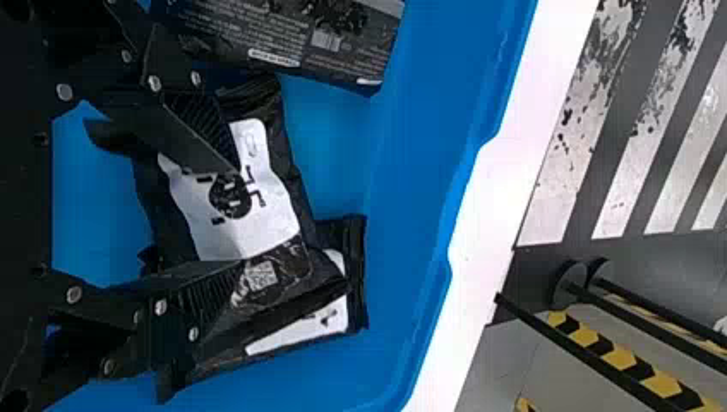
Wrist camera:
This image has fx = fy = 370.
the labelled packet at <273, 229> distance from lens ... 20.2 cm
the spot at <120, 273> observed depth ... 20.7 cm
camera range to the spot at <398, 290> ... 25.3 cm
